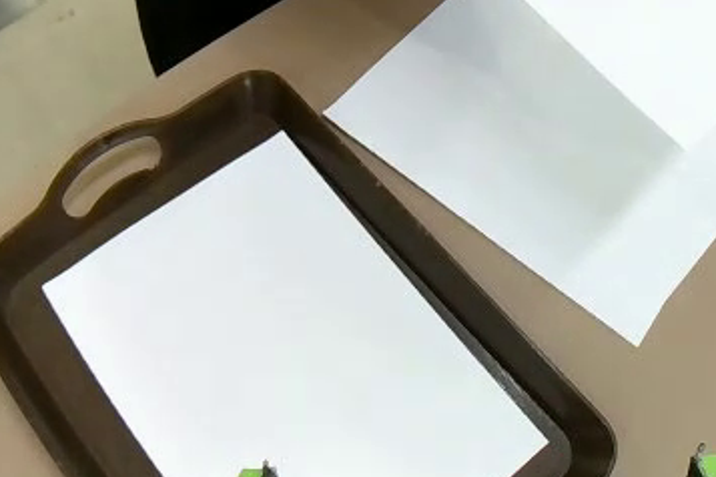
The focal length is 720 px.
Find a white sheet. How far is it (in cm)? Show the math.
Location: (482, 107)
Edge pixels: (410, 36), (702, 251)
Apparent size = sqrt((702 - 410)^2 + (251 - 36)^2) = 363 px
Physical size: about 30.0 cm
Distance = focal length * physical size / apparent size = 720 * 30.0 / 363 = 59.5 cm
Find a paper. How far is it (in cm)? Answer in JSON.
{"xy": [247, 327], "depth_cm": 46.5}
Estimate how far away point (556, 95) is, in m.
0.59
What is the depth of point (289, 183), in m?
0.51
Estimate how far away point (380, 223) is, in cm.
50.6
